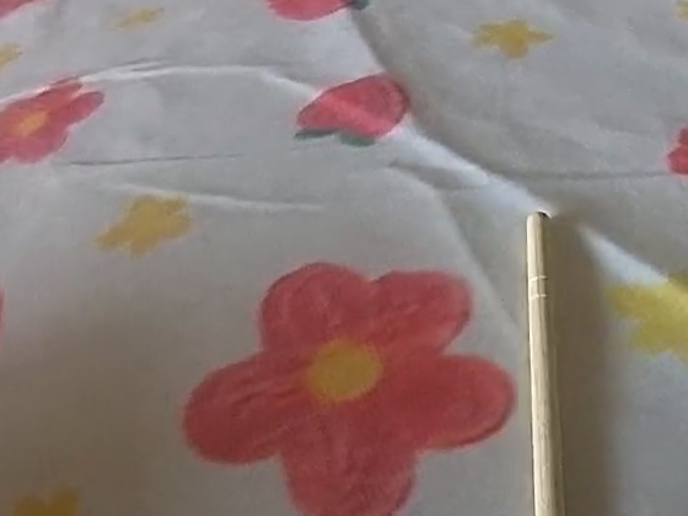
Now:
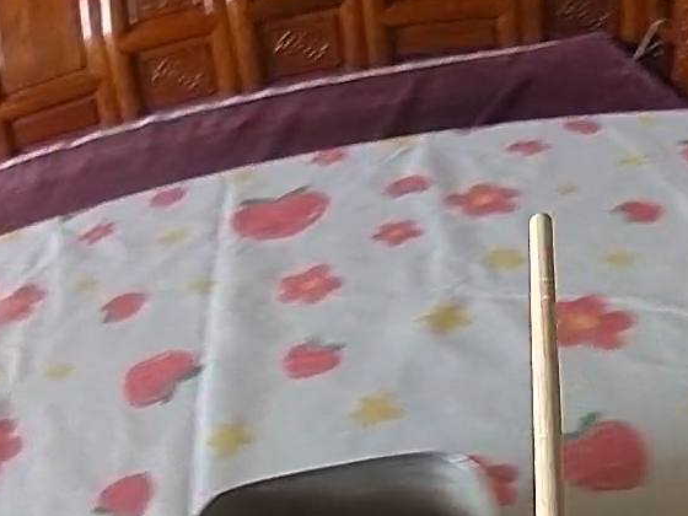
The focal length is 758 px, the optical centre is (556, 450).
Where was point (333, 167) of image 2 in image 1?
out of view
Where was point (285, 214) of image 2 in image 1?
out of view
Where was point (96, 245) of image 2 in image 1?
out of view
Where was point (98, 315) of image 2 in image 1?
out of view
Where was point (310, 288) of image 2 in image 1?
out of view
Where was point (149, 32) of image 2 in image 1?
out of view
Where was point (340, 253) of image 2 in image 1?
out of view
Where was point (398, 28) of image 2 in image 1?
out of view
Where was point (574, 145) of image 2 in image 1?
out of view
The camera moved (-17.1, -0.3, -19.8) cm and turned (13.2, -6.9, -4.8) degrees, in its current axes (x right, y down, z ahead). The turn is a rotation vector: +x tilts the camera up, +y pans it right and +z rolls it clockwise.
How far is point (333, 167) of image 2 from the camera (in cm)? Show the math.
Same point in image 1: out of view, so can't triangulate
Depth: about 60.4 cm
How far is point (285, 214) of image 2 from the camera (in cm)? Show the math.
Same point in image 1: out of view, so can't triangulate
Depth: about 54.7 cm
